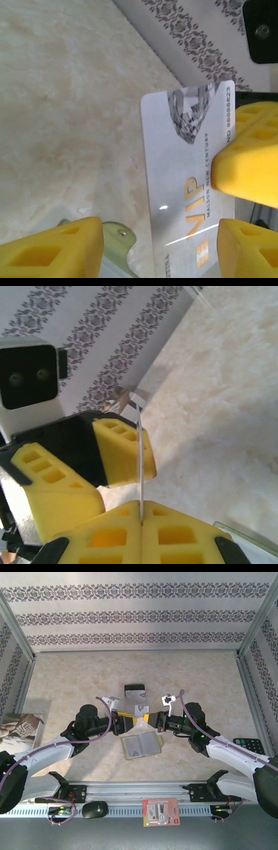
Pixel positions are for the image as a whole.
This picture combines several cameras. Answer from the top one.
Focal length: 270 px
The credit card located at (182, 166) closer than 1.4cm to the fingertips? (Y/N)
N

